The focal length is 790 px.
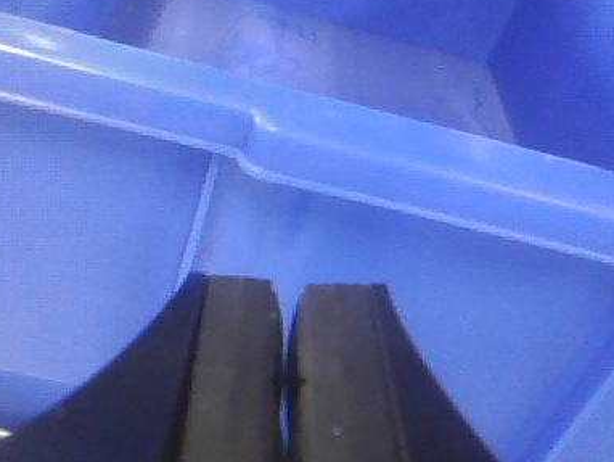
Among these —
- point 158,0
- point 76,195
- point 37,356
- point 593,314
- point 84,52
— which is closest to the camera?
point 84,52

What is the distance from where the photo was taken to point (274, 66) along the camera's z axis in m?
0.561

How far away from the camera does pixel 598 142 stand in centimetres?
46.9

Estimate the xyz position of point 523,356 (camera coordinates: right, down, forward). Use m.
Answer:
(0.068, 0.039, 0.262)

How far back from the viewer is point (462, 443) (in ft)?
0.276

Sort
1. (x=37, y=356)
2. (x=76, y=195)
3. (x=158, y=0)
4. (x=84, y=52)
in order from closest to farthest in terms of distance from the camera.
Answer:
(x=84, y=52) → (x=76, y=195) → (x=37, y=356) → (x=158, y=0)

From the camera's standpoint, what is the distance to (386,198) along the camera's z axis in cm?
20.0

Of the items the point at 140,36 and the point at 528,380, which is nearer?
the point at 528,380

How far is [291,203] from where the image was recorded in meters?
0.216

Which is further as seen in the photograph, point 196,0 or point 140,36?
point 196,0

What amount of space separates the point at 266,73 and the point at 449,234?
35.6cm

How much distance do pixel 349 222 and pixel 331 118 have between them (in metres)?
0.035

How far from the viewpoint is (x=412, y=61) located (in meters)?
0.632

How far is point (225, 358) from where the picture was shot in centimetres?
9.9

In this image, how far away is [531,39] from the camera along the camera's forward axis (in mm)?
598

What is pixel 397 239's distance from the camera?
22.5cm

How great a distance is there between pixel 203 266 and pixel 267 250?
0.81 inches

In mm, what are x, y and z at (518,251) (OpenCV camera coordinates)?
(59, 6, 227)

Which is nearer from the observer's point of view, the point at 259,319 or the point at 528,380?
the point at 259,319

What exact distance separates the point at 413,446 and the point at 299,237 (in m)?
0.144

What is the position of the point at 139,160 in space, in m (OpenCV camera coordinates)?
(-0.045, -0.019, 0.208)

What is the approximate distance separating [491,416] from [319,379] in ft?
0.679

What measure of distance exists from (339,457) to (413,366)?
2.0 cm
